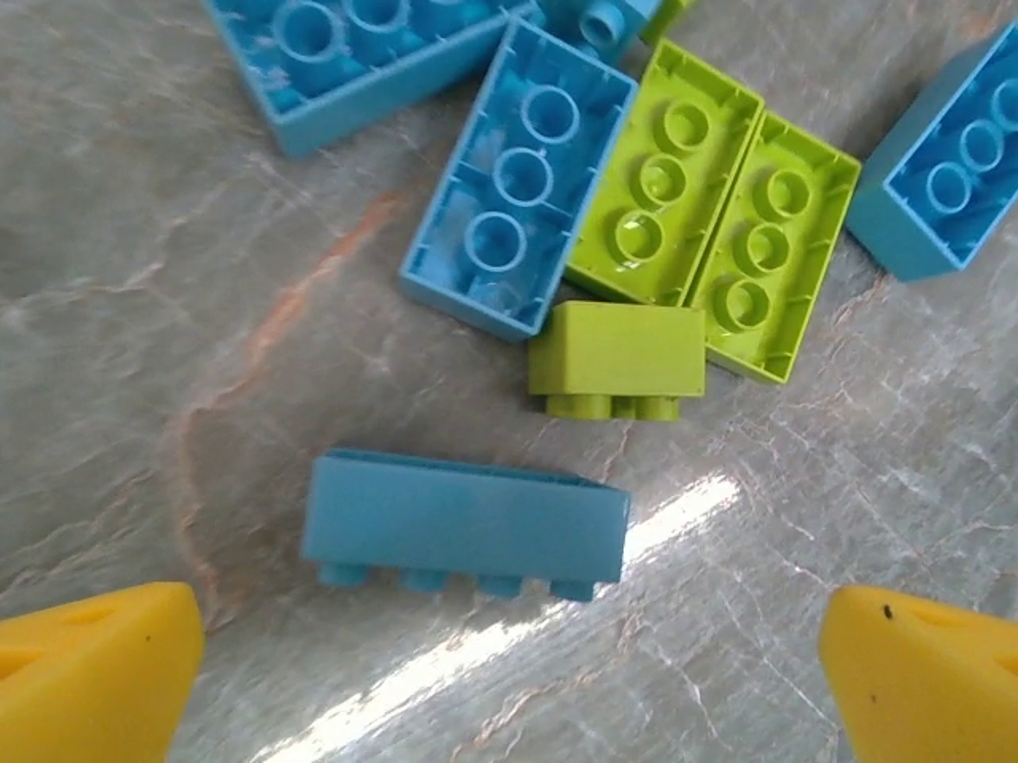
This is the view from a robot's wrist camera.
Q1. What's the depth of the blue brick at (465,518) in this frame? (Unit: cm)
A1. Approximately 12.2 centimetres.

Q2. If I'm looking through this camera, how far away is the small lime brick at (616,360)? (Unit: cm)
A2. 13.0 centimetres from the camera.

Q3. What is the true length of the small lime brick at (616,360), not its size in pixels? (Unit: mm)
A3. I'd put the small lime brick at (616,360) at 40 millimetres.

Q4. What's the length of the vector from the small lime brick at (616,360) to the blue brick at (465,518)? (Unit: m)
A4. 0.045 metres

